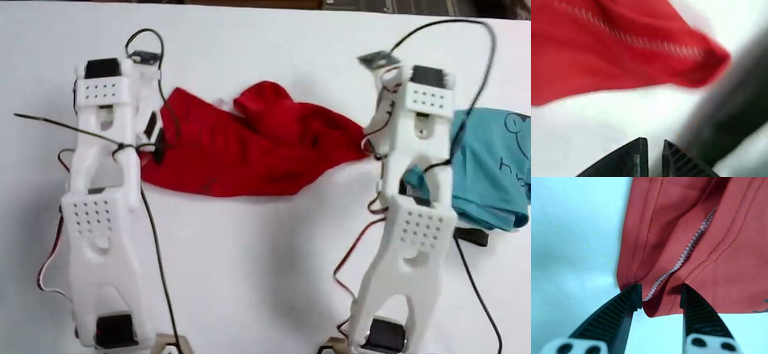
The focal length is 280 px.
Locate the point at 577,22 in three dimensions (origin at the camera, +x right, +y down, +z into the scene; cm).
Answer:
(-3.2, -3.0, 13.3)

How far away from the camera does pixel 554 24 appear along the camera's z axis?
13.3 cm

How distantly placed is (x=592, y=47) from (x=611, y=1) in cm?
2.4

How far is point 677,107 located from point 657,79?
0.062 ft

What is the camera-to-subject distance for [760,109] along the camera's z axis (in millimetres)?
119

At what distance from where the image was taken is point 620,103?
0.480ft

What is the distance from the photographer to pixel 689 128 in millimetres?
148

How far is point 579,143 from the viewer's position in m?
0.159

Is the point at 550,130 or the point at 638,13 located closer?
the point at 638,13

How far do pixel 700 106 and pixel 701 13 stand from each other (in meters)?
0.045

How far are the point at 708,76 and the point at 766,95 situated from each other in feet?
0.092

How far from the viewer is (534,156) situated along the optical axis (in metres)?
0.165

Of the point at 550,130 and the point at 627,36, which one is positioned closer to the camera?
the point at 627,36

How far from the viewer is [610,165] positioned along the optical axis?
11.0 cm

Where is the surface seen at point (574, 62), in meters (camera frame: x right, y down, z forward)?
(-0.035, -0.012, 0.138)

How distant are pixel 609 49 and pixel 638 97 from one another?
2.7 centimetres

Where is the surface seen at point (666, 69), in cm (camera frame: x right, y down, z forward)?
(0.8, -0.9, 13.5)

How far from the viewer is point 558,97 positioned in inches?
5.67

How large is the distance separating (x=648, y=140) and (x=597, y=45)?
57mm

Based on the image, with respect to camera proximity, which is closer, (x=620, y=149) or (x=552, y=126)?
(x=620, y=149)

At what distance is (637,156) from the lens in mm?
120
